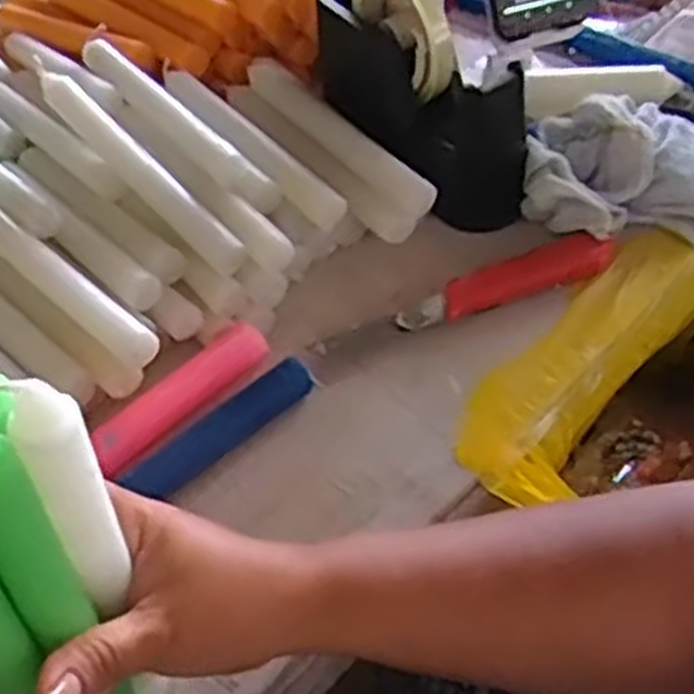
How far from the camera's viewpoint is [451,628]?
15.05 inches

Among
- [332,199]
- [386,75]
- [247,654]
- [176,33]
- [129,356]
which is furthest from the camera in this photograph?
[176,33]

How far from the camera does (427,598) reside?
38.1 cm

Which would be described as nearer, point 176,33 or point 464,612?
point 464,612

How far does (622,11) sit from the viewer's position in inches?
40.18

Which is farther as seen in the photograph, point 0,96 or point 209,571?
point 0,96

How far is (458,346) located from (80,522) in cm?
27.8

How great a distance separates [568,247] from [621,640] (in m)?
0.259

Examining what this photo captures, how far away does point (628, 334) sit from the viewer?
0.553 metres

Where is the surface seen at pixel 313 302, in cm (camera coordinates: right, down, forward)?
(-2.1, -2.7, 58.5)

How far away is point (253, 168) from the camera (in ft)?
1.930

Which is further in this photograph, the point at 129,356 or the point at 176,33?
the point at 176,33

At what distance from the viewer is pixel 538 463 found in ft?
1.695

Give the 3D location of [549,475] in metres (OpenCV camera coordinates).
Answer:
(0.109, 0.069, 0.523)

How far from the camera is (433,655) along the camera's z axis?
385 millimetres

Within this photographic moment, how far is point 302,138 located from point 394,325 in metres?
0.158

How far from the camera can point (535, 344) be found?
0.537 meters

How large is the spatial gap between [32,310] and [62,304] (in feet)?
0.065

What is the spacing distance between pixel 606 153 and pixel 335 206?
0.174m

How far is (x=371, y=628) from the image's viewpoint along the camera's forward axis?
37.8 cm

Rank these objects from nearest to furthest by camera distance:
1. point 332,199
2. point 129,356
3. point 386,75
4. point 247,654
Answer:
point 247,654
point 129,356
point 332,199
point 386,75

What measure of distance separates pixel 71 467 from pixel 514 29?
472 millimetres

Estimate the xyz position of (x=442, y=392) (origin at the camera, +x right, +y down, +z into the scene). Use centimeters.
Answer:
(5.3, 2.5, 53.3)
